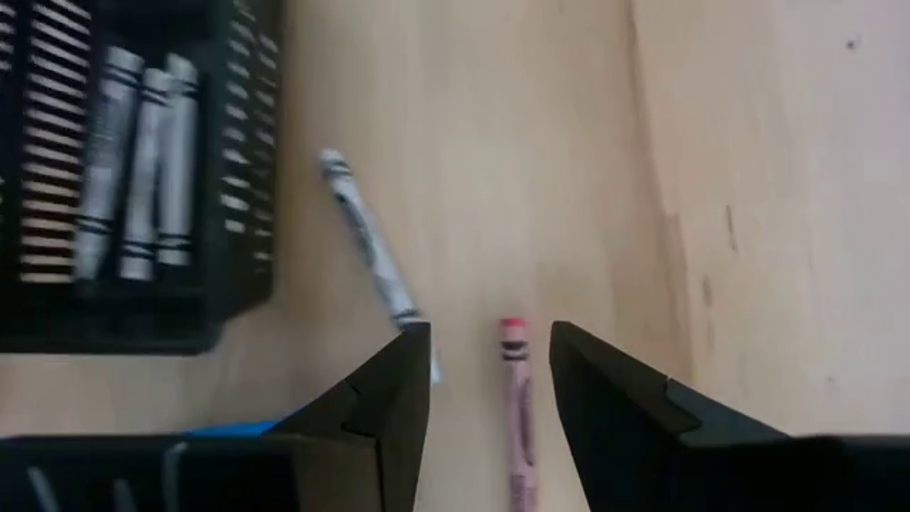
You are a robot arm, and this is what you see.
Prompt: How far should the hand move laterally to line up with the grey-white crayon seen at (336,169)? Answer in centimetres.
Response: 5.3 left

Prompt: How far should the hand move laterally to line up with the pink-tipped crayon seen at (516,349)? Answer in centimetres.
Response: 1.2 right

Prompt: wrist cam: the pink-tipped crayon seen at (516,349) above or below the jaws' center line, how far
Answer in centimetres.
Response: 2.7 down

Prompt: Per the end effector's camera, does it need to go up or down to point at the grey-white crayon seen at (336,169)?
Response: up

